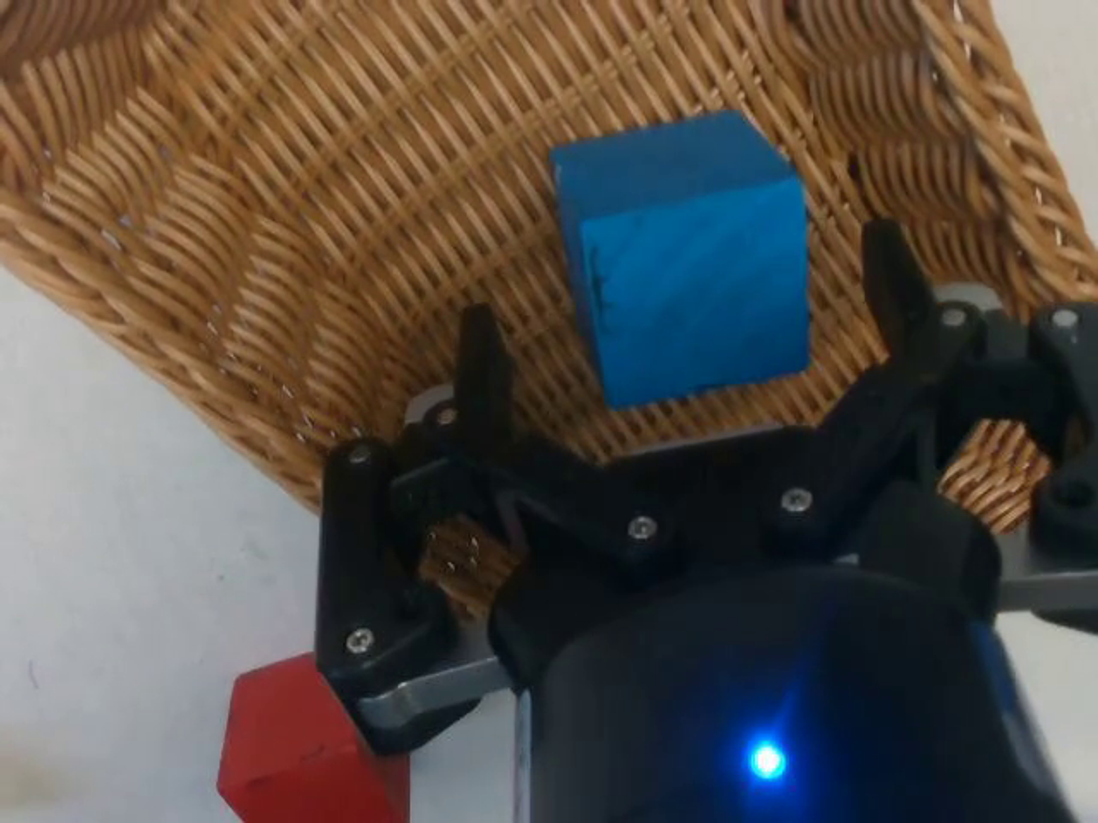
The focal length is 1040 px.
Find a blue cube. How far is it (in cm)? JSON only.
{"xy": [688, 258], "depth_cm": 22.8}
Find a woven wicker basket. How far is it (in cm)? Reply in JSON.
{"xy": [258, 223], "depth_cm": 26.4}
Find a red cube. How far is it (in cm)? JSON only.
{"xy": [301, 755], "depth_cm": 34.6}
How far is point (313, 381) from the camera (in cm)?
26.2
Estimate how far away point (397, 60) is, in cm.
25.2
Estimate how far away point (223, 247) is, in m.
0.251
